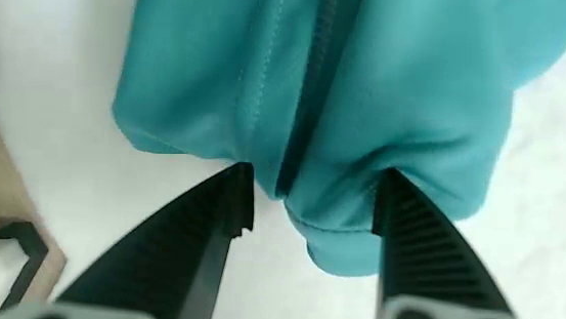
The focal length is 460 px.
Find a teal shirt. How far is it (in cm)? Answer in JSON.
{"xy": [342, 25], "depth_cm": 14.3}
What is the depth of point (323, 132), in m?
0.141
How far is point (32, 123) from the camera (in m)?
0.170
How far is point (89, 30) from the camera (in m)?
0.166
